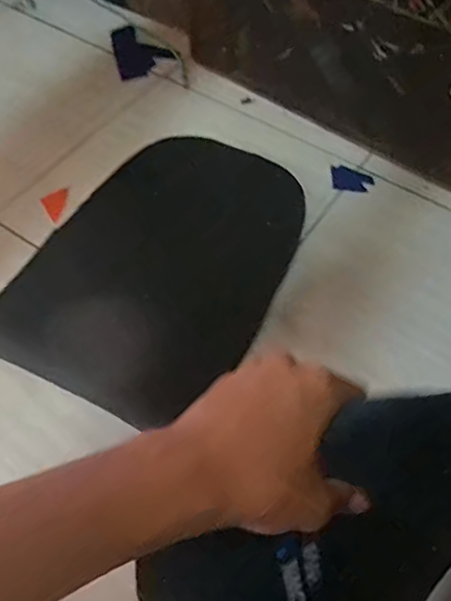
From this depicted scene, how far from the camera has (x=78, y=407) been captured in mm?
695

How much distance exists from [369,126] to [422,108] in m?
0.11

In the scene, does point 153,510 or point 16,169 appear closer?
point 153,510

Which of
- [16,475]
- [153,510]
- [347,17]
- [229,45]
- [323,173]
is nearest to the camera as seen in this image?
[153,510]

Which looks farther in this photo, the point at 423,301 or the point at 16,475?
the point at 423,301

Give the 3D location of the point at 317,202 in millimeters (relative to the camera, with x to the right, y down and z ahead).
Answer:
(140, -148, 846)

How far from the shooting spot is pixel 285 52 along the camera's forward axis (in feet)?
2.96

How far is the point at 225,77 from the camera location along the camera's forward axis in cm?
99.4

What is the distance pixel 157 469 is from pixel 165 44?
97.1 centimetres

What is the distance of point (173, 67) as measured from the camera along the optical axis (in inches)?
39.73

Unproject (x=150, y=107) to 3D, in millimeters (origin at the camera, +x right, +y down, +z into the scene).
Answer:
(-122, -321, 931)

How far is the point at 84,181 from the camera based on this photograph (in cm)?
85.8

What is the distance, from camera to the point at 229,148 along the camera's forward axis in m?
0.88

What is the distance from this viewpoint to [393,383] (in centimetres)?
73.6

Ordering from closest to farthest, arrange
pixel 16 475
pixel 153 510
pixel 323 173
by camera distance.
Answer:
pixel 153 510 < pixel 16 475 < pixel 323 173

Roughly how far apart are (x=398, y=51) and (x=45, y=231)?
0.55m

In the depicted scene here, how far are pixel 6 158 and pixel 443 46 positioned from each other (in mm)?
658

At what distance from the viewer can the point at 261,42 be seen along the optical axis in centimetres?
92.7

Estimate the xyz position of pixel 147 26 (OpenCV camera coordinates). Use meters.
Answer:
(-0.147, -0.523, 1.062)

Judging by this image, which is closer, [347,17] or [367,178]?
[347,17]

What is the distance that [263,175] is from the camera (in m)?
0.85

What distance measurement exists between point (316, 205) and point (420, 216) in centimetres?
15.7

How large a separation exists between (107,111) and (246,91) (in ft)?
0.78
